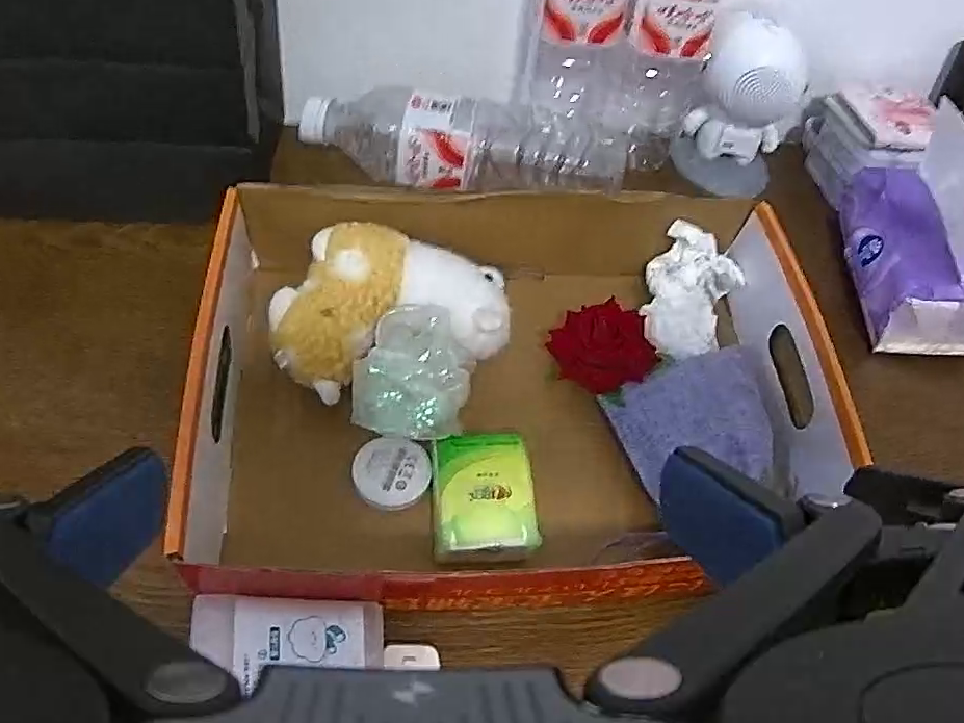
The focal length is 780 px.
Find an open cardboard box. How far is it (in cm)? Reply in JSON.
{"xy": [203, 399], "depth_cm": 35.4}
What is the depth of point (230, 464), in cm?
39.6
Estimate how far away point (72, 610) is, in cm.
6.8
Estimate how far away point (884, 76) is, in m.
0.574
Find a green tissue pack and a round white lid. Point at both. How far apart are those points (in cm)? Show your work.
Green tissue pack: at (486, 498), depth: about 37.1 cm
Round white lid: at (392, 472), depth: about 39.2 cm
Difference across the image: about 4.7 cm
Depth difference = 39.2 - 37.1 = 2.1 cm
Total distance = sqrt(difference across the image^2 + depth difference^2) = sqrt(4.7^2 + 2.1^2) = 5.1 cm
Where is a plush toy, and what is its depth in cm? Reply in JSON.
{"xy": [390, 295], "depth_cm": 42.4}
